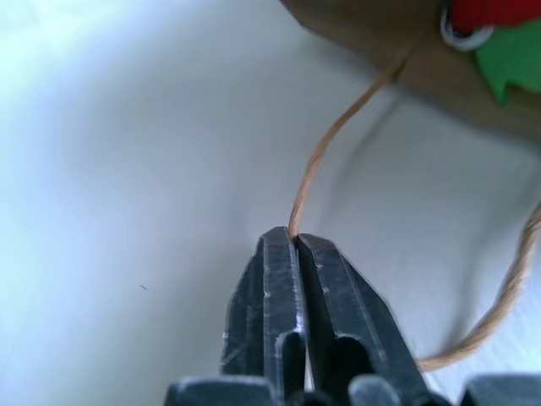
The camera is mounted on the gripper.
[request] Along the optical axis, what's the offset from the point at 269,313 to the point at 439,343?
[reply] 35 mm
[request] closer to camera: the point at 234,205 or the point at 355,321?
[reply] The point at 355,321
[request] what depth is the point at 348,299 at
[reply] 65 mm
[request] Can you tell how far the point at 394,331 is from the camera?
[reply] 61 mm
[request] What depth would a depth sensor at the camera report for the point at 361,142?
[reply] 129 mm
